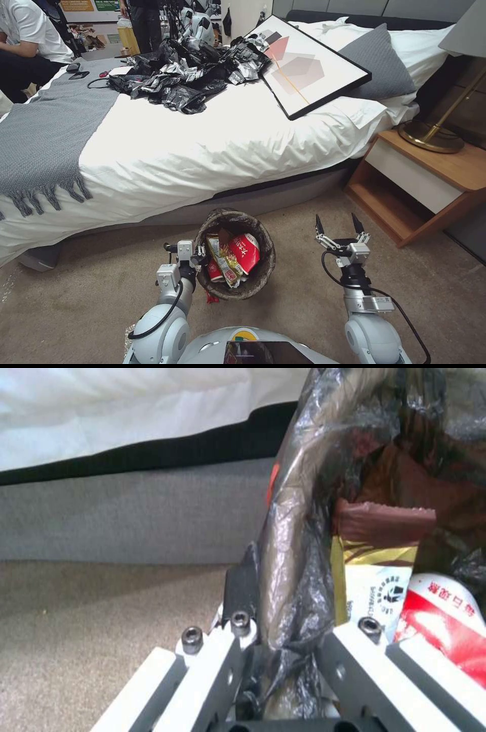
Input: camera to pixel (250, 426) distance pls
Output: About 38.3cm.
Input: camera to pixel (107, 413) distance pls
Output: About 26.6cm.
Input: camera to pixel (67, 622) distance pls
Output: About 43.3cm.
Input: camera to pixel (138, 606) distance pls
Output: About 47.2cm.
